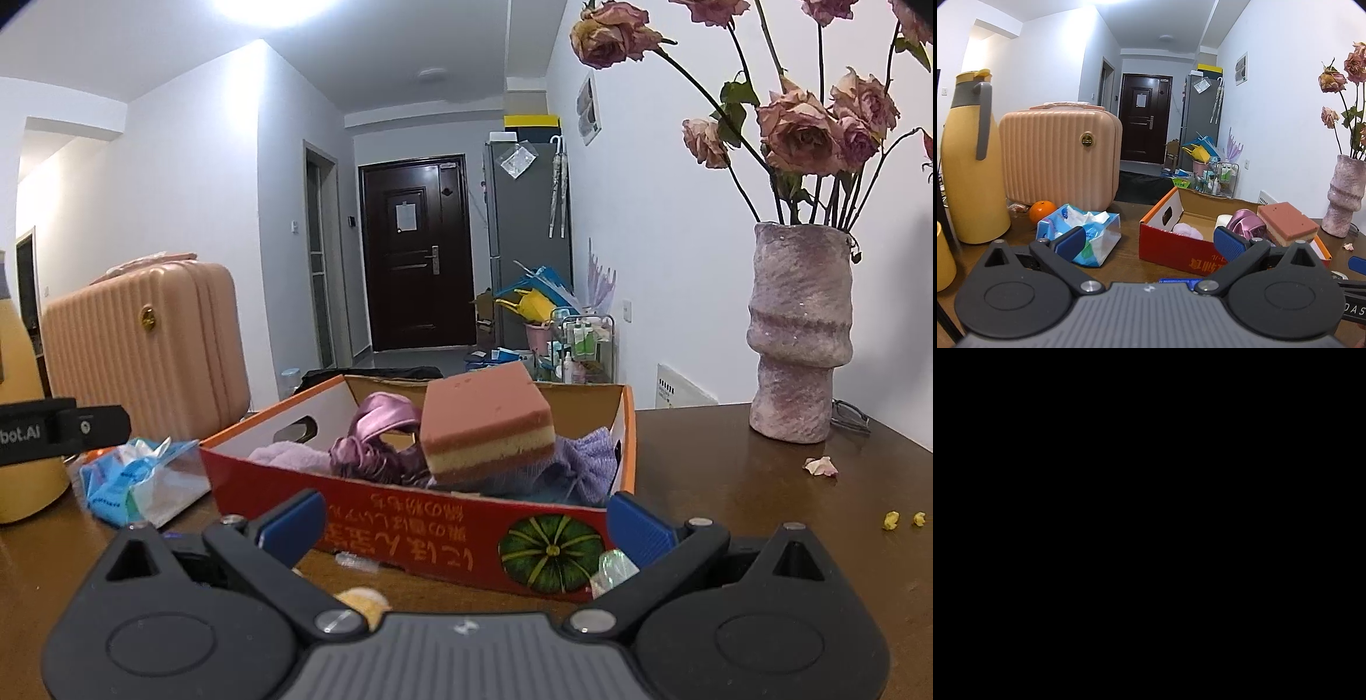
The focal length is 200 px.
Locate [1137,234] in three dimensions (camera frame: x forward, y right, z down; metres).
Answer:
(0.397, -0.026, 0.113)

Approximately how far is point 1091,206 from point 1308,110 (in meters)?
1.170

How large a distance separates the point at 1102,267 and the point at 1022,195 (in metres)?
0.285

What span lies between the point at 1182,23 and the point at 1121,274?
351.7 centimetres

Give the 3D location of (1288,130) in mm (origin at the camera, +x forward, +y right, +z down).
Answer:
(1041, 890, -309)

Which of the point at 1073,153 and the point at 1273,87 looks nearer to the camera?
the point at 1073,153

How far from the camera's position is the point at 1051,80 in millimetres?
2311

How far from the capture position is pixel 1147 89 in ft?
14.338

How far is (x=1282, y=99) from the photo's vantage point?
1099 mm

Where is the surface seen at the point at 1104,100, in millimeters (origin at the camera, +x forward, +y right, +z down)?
(3725, -920, -1559)

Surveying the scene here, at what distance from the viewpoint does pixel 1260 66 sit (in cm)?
139.1

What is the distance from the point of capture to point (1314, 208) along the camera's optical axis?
748mm

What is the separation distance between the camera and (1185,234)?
0.292 m

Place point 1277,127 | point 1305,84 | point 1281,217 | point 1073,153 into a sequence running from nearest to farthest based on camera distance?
point 1281,217 < point 1073,153 < point 1305,84 < point 1277,127

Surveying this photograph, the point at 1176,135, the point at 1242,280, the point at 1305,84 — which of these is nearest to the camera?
the point at 1242,280

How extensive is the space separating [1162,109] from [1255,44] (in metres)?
3.163

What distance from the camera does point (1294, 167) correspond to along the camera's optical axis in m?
0.966

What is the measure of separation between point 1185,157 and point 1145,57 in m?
2.790

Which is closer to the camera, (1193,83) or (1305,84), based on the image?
(1305,84)

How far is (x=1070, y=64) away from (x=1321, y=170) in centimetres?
288.7

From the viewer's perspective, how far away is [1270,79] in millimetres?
1239

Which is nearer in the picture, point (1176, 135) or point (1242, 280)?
point (1242, 280)

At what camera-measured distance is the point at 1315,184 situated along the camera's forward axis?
2.490 feet
